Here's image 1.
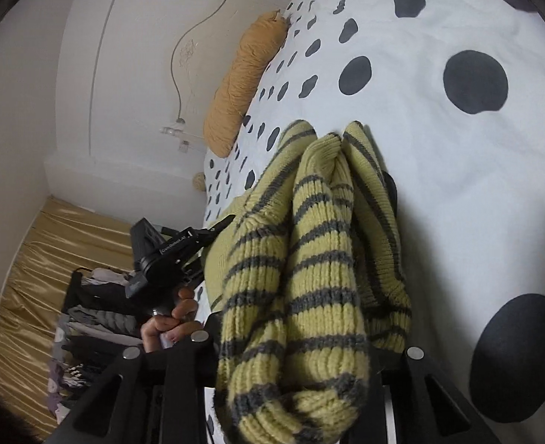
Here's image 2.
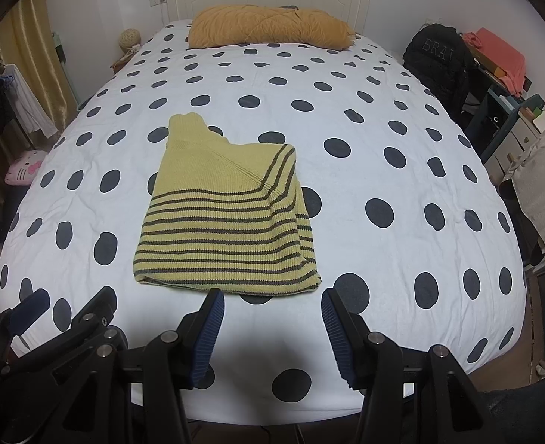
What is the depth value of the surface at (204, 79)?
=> 66.8 cm.
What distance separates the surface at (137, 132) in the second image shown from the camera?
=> 51.7 cm.
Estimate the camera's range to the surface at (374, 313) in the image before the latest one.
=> 11.8 cm.
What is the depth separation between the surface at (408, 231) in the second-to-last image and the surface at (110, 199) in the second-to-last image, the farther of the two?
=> 190.8 cm.
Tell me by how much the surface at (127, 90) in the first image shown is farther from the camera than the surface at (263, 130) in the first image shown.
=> 87.3 cm.
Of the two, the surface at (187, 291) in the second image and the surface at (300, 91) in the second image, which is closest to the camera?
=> The surface at (187, 291) in the second image.
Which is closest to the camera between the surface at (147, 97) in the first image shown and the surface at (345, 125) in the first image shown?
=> The surface at (345, 125) in the first image shown.
